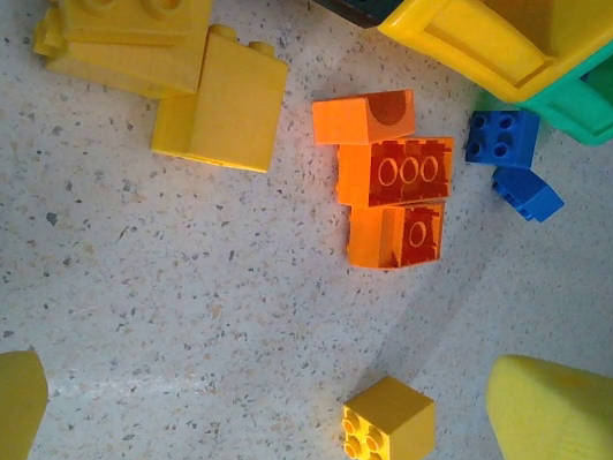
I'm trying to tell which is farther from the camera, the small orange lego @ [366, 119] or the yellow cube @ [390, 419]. the yellow cube
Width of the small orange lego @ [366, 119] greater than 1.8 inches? no
